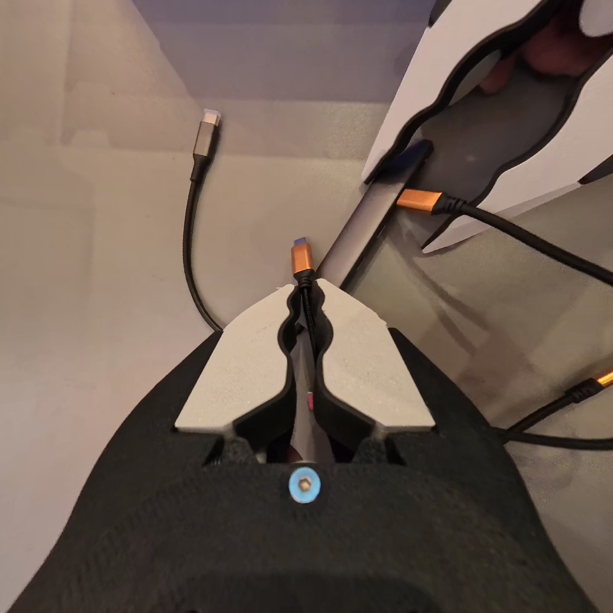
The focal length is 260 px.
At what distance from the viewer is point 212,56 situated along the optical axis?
6.52 inches

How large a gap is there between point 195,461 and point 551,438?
0.604 feet

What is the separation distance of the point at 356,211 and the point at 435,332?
3.33 inches

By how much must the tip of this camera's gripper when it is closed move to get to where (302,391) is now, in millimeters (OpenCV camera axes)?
(-3, 62, 14)

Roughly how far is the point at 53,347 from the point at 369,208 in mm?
221

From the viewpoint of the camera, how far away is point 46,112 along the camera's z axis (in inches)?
6.86

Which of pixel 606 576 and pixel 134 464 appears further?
pixel 606 576

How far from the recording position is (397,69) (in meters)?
0.156

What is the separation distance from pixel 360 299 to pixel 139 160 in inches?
6.66

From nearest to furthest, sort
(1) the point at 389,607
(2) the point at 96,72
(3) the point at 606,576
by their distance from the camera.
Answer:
(1) the point at 389,607, (3) the point at 606,576, (2) the point at 96,72

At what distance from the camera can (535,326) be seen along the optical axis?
0.480 feet

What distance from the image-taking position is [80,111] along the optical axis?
0.172m

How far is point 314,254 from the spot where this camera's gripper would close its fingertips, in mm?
26

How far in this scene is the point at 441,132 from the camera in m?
0.153

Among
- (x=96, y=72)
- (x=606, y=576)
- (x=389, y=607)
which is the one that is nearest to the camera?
(x=389, y=607)

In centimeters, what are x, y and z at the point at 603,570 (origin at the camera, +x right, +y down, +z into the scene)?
(16.3, 14.4, 14.1)

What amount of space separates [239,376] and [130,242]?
0.481ft

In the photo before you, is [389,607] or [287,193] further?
[287,193]

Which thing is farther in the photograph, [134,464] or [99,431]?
[99,431]

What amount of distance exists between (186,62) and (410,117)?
0.502ft

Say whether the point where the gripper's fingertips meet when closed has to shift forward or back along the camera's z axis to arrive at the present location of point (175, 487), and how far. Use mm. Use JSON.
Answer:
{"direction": "back", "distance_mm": 94}

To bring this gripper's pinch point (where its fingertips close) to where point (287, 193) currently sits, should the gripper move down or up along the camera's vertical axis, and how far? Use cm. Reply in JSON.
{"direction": "up", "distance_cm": 6.0}

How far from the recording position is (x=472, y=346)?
0.489 ft

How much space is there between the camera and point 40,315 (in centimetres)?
17.2

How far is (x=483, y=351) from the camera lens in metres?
0.148

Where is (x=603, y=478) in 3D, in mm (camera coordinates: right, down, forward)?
(163, 95, 142)

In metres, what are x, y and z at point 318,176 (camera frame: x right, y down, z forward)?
(0.007, -0.080, 0.159)
